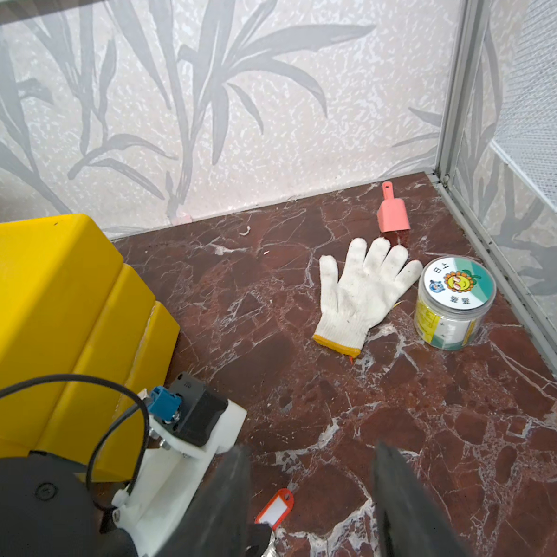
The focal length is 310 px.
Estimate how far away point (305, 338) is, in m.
0.463
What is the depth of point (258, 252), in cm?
58.5
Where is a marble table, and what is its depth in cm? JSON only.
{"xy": [478, 434], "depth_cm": 35.6}
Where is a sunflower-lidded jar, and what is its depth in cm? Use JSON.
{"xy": [454, 303], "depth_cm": 36.1}
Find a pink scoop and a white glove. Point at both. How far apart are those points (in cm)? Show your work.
Pink scoop: pixel (392, 217), depth: about 55.2 cm
White glove: pixel (360, 295), depth: about 48.5 cm
Gap in the image plane: about 14.2 cm
Depth gap = 55.2 - 48.5 = 6.7 cm
Distance = sqrt(gap in the image plane^2 + depth gap^2) = sqrt(14.2^2 + 6.7^2) = 15.7 cm
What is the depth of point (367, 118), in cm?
60.9
